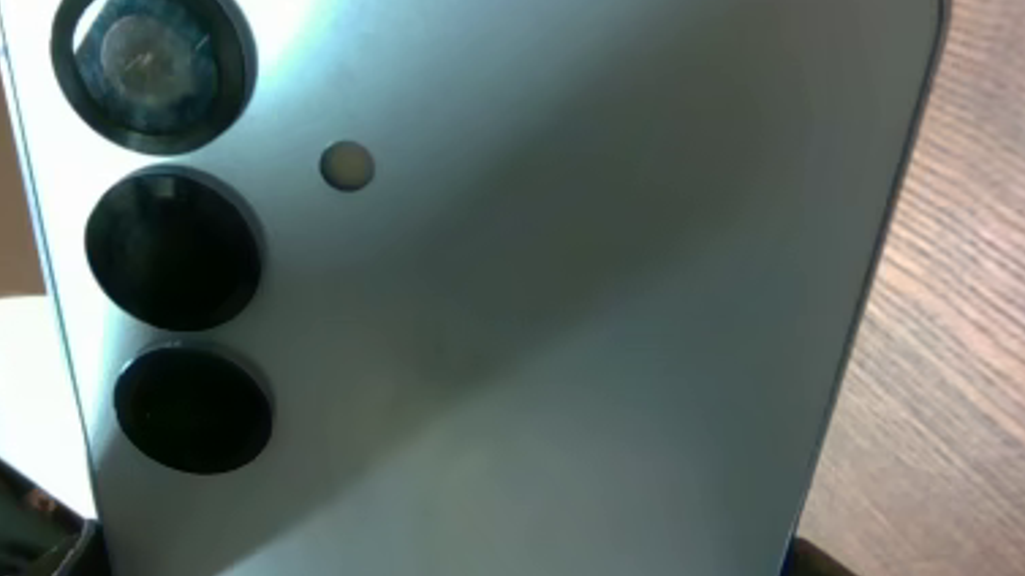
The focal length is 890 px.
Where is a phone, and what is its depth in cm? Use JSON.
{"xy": [466, 142], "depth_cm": 6.8}
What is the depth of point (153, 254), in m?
0.07
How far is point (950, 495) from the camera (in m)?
0.19
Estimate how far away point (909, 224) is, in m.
0.19
